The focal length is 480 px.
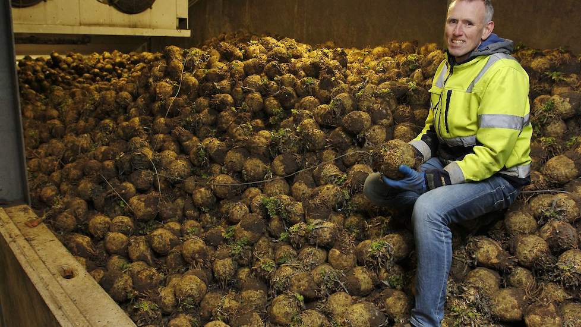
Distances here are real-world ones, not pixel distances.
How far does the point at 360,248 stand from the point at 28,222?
117 inches

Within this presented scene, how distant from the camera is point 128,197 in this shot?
14.4ft

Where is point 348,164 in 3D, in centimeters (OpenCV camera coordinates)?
(47, 1, 393)

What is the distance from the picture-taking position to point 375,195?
318 cm

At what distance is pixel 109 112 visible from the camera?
18.4 ft

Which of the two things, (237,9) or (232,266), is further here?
(237,9)

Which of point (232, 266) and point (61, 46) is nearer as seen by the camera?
point (232, 266)

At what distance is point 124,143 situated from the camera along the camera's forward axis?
5.02 meters

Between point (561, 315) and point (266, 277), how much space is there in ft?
5.90

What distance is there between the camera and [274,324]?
3025mm

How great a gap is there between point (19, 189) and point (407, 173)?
12.6 feet

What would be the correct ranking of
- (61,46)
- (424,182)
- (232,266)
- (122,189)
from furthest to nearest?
(61,46) → (122,189) → (232,266) → (424,182)

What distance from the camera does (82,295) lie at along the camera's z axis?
3.17 meters

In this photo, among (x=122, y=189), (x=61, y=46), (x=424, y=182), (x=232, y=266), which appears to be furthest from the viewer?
(x=61, y=46)

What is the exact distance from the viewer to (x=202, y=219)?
4121 mm

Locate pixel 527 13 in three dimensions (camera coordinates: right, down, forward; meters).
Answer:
(2.40, -1.51, 4.88)

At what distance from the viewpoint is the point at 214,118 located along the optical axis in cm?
482

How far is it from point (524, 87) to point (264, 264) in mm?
2003

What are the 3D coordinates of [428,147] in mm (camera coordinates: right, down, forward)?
(950, -113, 3328)

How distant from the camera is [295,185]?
3893 mm

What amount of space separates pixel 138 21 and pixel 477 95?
16.0ft

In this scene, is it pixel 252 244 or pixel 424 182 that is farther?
pixel 252 244

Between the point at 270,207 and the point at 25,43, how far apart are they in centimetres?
633
